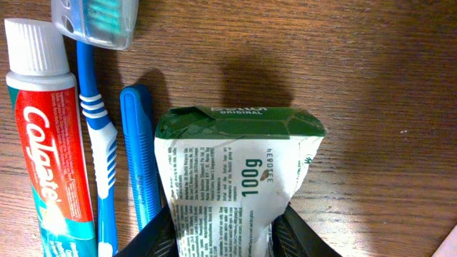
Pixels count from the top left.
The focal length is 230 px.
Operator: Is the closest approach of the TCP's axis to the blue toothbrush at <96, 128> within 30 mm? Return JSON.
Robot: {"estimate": false}
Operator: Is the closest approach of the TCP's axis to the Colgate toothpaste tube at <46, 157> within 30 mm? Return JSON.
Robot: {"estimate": false}
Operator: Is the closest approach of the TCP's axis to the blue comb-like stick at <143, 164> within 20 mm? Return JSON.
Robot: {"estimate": false}
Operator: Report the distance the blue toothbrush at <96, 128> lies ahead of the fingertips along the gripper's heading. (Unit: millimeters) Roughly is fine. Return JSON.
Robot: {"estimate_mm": 19}
